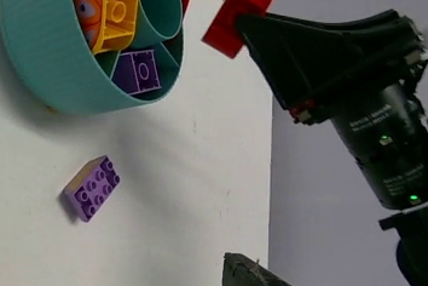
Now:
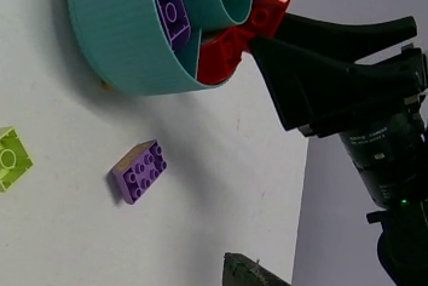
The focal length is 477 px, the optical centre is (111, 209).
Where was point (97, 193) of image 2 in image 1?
[50, 215]
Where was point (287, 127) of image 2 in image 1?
moved
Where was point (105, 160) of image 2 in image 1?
[56, 181]
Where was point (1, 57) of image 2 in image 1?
out of view
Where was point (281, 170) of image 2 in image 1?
[245, 167]
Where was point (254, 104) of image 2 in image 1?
[210, 106]
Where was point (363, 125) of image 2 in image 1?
moved
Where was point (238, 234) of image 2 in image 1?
[206, 236]
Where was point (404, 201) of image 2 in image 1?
moved
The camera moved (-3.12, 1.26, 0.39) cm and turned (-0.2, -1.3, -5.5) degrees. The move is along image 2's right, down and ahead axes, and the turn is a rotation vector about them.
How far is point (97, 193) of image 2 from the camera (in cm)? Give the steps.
Match in image 1: (50, 215)
Lens distortion: small
With the camera's turn undone = (50, 215) rotated by (0.2, 1.3, 5.5) degrees = (61, 208)
Parallax in x = 61 - 97 = -36 px
Pixels from centre = 61 - 111 = -50 px
Depth = (focal length × move right - pixels from centre × move ahead) / parallax = (477 × (-3.12) - (-50) × 0.39) / (-36) = (-1488.24 - (-19.5)) / (-36) = -1468.74 / (-36) = 40.8 cm
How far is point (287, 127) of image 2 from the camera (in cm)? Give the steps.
Match in image 1: it moved, so can't triangulate
Estimated depth ≈ 39.4 cm
